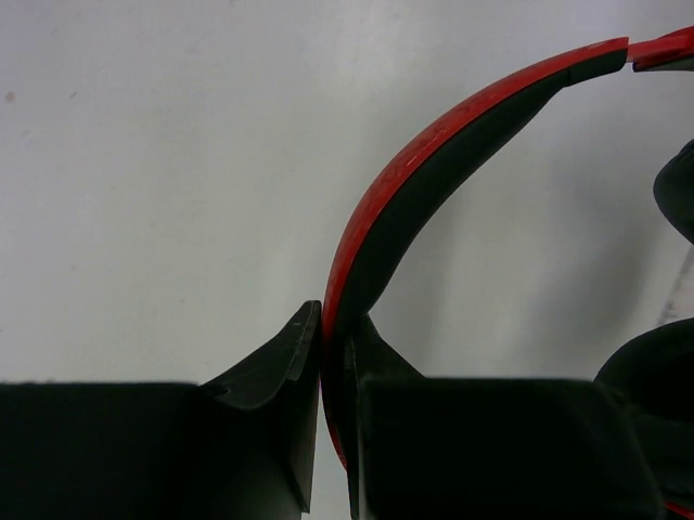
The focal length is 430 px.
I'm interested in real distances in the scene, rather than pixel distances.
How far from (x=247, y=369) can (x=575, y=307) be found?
0.30 meters

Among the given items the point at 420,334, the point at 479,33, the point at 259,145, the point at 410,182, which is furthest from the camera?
the point at 420,334

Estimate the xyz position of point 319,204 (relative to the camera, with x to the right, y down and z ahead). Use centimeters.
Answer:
(-2.2, -4.4, 30.5)

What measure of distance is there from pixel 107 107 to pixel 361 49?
17.9 cm

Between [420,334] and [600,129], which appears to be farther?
[420,334]

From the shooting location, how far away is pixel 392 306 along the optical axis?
0.33m

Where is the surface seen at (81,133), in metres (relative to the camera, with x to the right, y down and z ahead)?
(-0.191, -0.094, 0.299)

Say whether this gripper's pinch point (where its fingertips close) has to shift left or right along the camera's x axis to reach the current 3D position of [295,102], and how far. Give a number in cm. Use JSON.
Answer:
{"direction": "left", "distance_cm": 3.0}

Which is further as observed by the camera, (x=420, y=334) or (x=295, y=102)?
(x=420, y=334)

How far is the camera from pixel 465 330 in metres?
0.33

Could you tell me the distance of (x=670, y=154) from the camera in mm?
276

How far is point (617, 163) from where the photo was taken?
0.28 m

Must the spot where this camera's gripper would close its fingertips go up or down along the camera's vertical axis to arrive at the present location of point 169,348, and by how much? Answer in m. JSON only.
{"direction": "down", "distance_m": 0.054}

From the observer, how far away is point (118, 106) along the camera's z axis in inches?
11.43

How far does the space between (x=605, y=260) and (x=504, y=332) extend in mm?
89

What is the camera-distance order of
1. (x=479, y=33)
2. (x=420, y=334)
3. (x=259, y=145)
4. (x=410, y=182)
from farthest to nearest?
(x=420, y=334) → (x=259, y=145) → (x=479, y=33) → (x=410, y=182)

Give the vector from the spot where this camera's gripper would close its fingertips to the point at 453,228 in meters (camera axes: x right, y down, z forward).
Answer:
(0.080, -0.043, 0.154)

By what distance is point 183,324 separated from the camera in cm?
34.8

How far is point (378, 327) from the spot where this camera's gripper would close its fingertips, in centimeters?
19.1

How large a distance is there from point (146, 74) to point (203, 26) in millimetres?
51

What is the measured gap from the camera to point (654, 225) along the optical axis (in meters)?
0.29

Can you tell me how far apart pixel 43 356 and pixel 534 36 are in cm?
45.8

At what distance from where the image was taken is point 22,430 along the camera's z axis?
0.106 feet

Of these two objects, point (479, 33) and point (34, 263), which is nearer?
point (479, 33)

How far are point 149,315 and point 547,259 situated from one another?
0.32 metres

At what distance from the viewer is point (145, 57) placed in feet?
0.91

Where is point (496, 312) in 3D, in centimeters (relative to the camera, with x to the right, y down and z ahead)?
(11.2, 3.6, 32.5)
